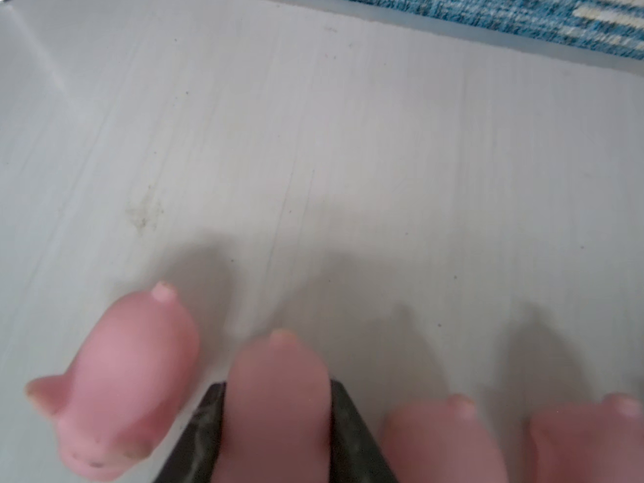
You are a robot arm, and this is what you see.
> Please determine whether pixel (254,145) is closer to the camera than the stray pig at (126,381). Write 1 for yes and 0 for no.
0
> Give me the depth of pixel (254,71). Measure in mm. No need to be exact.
around 136 mm
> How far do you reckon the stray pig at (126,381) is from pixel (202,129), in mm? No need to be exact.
around 88 mm
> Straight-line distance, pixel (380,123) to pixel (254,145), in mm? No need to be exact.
around 52 mm
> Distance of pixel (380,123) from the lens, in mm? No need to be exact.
around 137 mm
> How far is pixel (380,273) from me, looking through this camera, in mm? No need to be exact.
around 122 mm
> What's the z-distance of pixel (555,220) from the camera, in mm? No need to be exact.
around 136 mm
